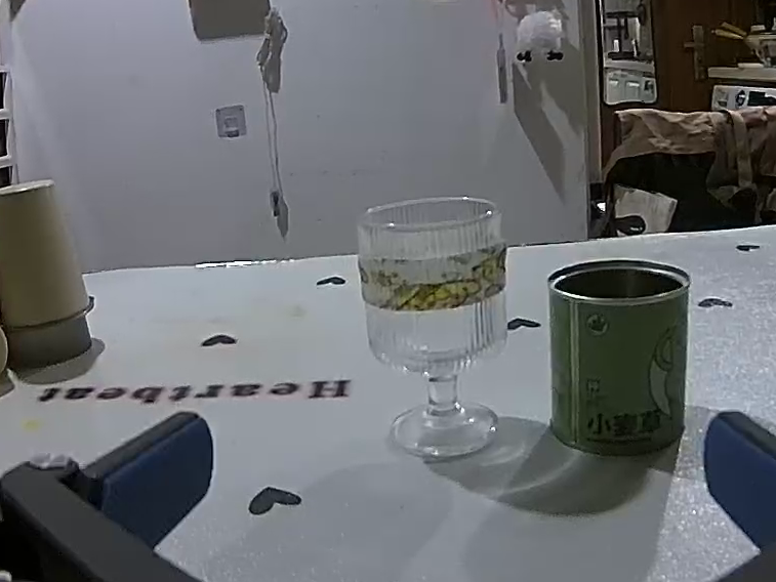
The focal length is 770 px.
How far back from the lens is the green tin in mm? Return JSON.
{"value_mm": 342}
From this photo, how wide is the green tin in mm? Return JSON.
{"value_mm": 66}
